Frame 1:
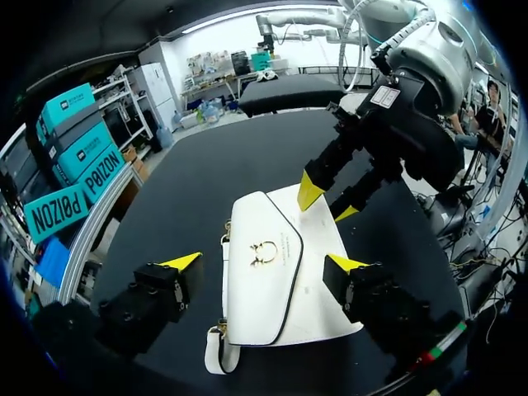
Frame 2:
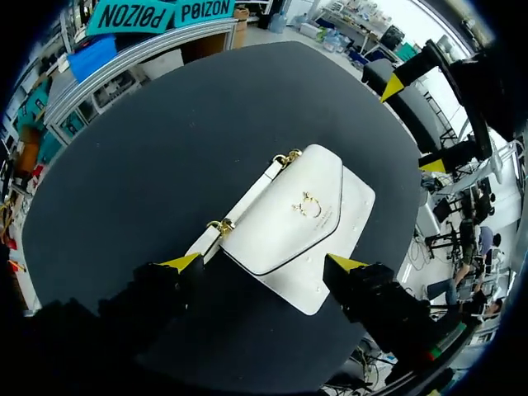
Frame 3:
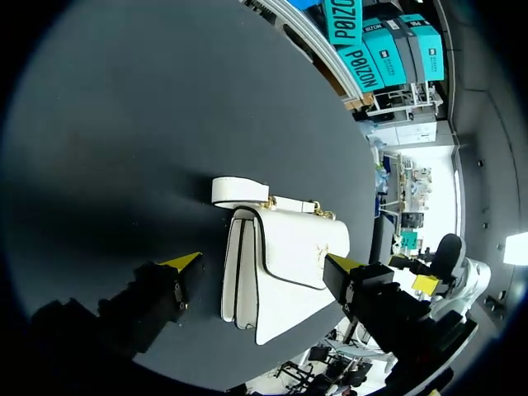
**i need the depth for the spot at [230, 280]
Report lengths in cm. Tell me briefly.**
The camera is 16.4 cm from the spot at [230, 280].

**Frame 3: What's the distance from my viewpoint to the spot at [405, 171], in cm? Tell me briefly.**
369.5 cm, roughly.

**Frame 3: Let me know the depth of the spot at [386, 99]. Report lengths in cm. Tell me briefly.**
It's roughly 252.1 cm from the lens.

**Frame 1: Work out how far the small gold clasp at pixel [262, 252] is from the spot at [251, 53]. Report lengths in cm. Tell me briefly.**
Best guess: 499.1 cm.

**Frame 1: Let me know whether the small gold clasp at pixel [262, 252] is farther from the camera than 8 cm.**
Yes.

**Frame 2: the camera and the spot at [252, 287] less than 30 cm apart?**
Yes.

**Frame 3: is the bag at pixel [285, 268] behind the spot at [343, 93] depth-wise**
No.

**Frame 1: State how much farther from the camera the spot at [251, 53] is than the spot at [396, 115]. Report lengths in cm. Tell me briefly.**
Looks like 330.7 cm.

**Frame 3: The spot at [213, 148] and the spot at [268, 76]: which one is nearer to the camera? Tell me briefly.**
The spot at [213, 148], by the look of it.

